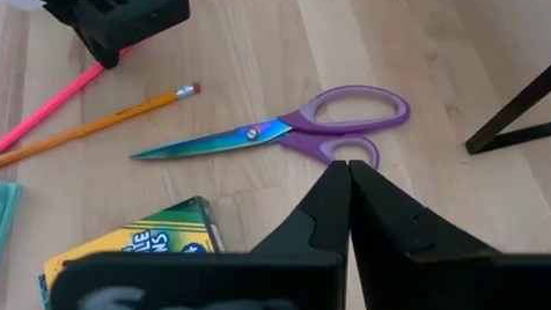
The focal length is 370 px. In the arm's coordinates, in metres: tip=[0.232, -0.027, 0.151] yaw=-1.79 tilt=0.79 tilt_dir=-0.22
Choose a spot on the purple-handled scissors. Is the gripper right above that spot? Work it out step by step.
Purple-handled scissors: pixel (311, 137)
Going straight down, the gripper lands at: (325, 236)
Gap right in the image ≈ -0.008 m
Gap up in the image ≈ 0.070 m
Image right, in the arm's axes = (cos(yaw), sin(yaw)) = (cos(-1.79), sin(-1.79)) = (-0.217, -0.976)
Image up, in the arm's axes = (-sin(yaw), cos(yaw)) = (0.976, -0.217)
Move = gap right · image right + gap up · image up = -0.008 · (-0.217, -0.976) + 0.070 · (0.976, -0.217) = (0.070, -0.007) m
Target = tip + move = (0.232, -0.027) + (0.070, -0.007) = (0.302, -0.034) m
Distance to move = √(0.070² + (-0.007)²) = 0.070 m
Lined up (within 0.02 m)? 0.070 ≥ 0.02, so no
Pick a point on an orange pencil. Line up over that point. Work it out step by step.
Orange pencil: pixel (10, 156)
Going straight down, the gripper lands at: (325, 236)
Gap right in the image ≈ -0.229 m
Gap up in the image ≈ 0.053 m
Image right, in the arm's axes = (cos(yaw), sin(yaw)) = (cos(-1.79), sin(-1.79)) = (-0.217, -0.976)
Image up, in the arm's axes = (-sin(yaw), cos(yaw)) = (0.976, -0.217)
Move = gap right · image right + gap up · image up = -0.229 · (-0.217, -0.976) + 0.053 · (0.976, -0.217) = (0.101, 0.212) m
Target = tip + move = (0.232, -0.027) + (0.101, 0.212) = (0.333, 0.185) m
Distance to move = √(0.101² + 0.212²) = 0.235 m
Already lined up (within 0.02 m)? 0.235 ≥ 0.02, so no
